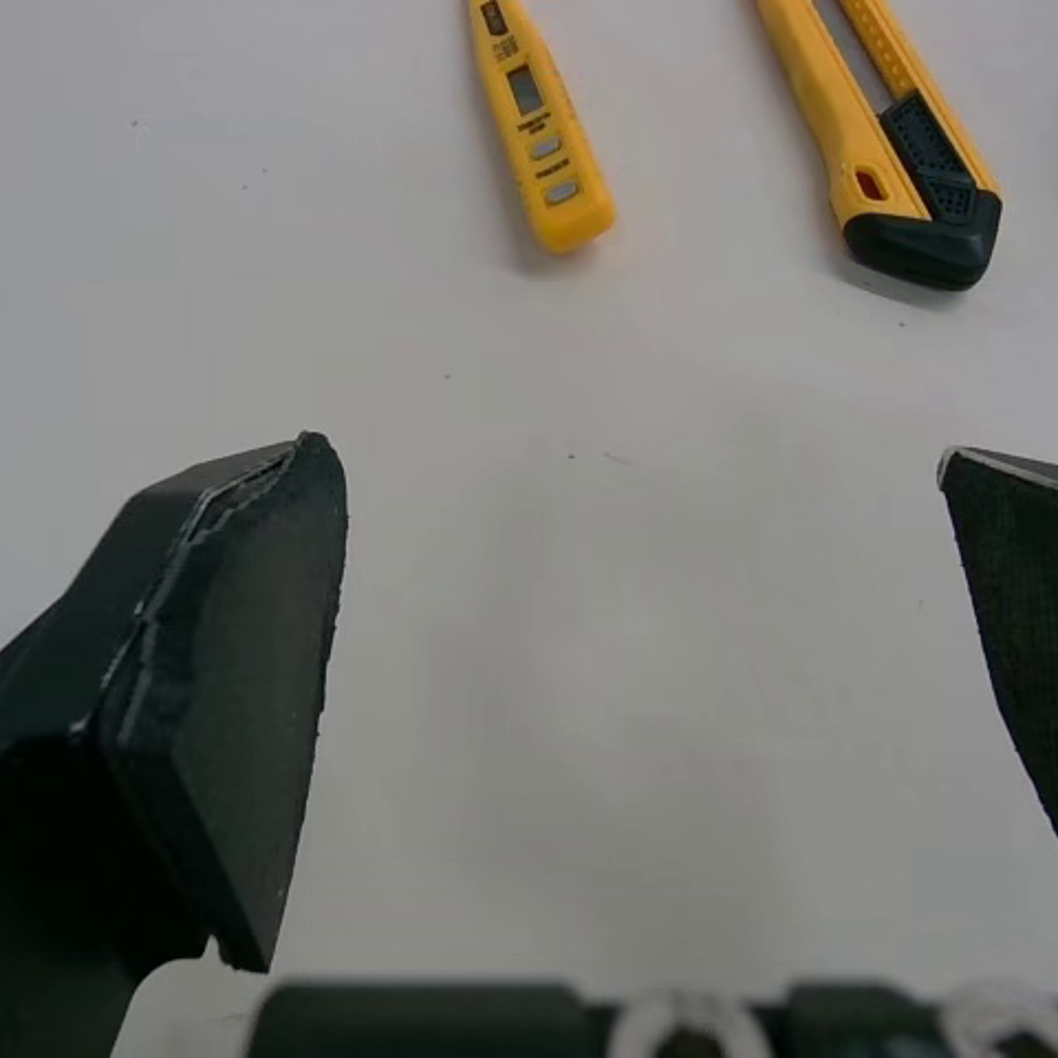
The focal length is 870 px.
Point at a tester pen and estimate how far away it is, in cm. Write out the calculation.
Position in the image: (532, 122)
Opposite edges: (498, 133), (574, 109)
Size in the image = sqrt((574 - 498)^2 + (133 - 109)^2) = 80 px
Physical size: about 1.8 cm
Depth = focal length * physical size / size in the image = 870 * 1.8 / 80 = 19.6 cm
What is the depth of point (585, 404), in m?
0.17
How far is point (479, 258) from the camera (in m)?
0.19
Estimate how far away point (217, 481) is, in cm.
7.3
